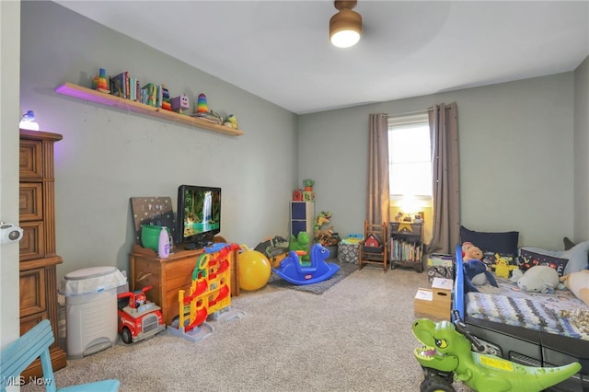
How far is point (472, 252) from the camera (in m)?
3.250
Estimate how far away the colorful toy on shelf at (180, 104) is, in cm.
274.6
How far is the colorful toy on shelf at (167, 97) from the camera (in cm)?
268.2
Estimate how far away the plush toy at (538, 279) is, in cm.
244.3
